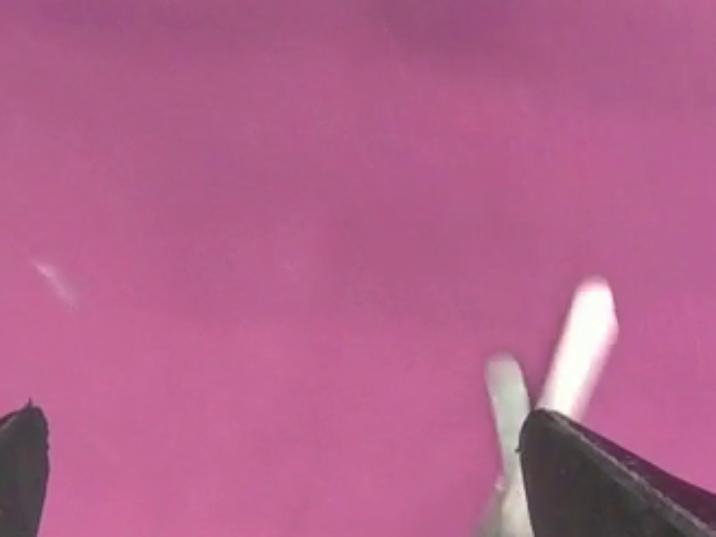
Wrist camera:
Taking depth into account, the point at column 535, row 69 and the point at column 572, row 483 are 13.8 cm apart.
Between the point at column 368, row 494 and the point at column 143, row 97, the greater distance from the camera belongs to the point at column 368, row 494.
In camera coordinates, the point at column 535, row 69 has a depth of 23.3 cm.
Seen from the camera, the point at column 364, row 498 lies further off than the point at column 139, row 136 by about 6.1 cm.
The camera sees the point at column 572, row 483 at a depth of 12.3 cm.
Judging by eye, the point at column 638, row 343 is 26.9 cm from the camera.
As the crow flies, the point at column 368, row 494 to the point at column 364, row 498 is 0.3 cm.
From the point at column 139, row 136 to the point at column 143, row 97 it is 1.2 cm.
